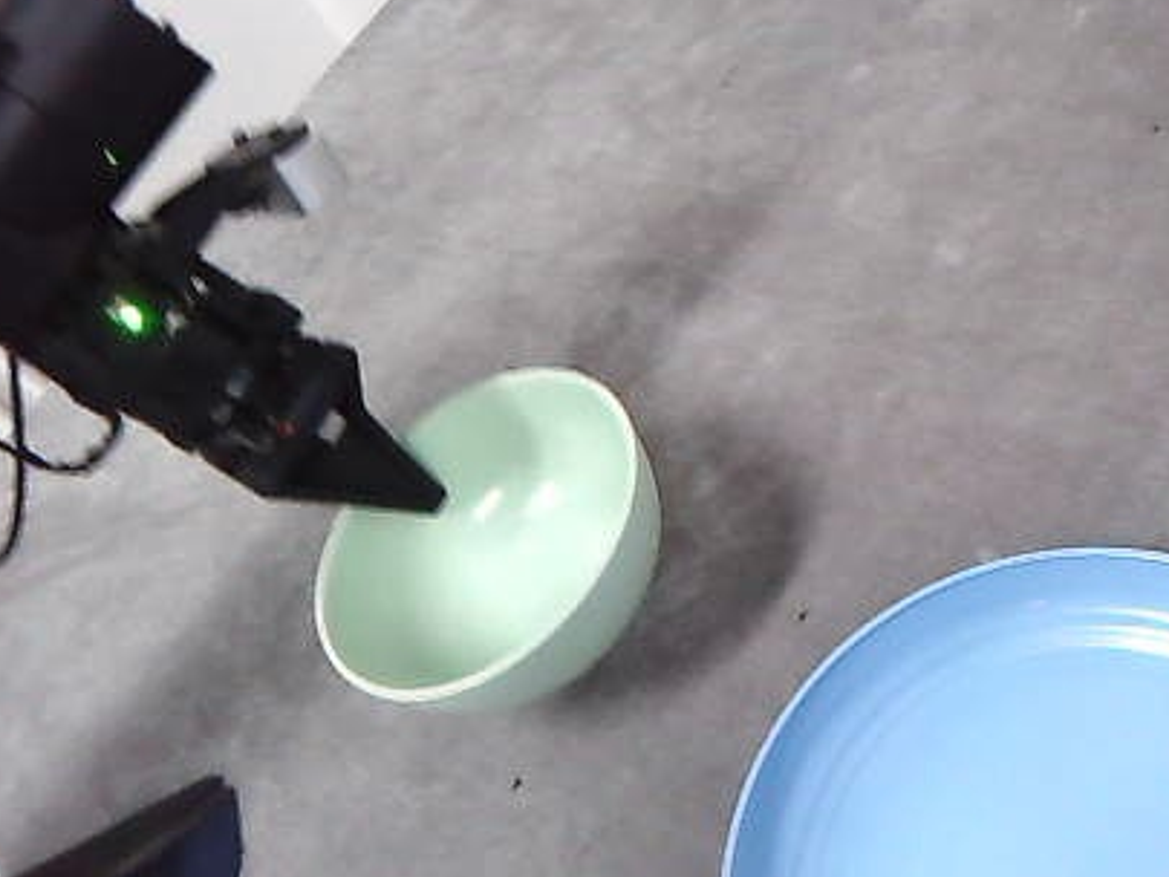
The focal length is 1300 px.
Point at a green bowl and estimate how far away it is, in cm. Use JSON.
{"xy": [477, 607], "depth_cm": 51.2}
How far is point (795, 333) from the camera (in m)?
0.547
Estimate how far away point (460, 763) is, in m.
0.495
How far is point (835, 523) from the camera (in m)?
0.482
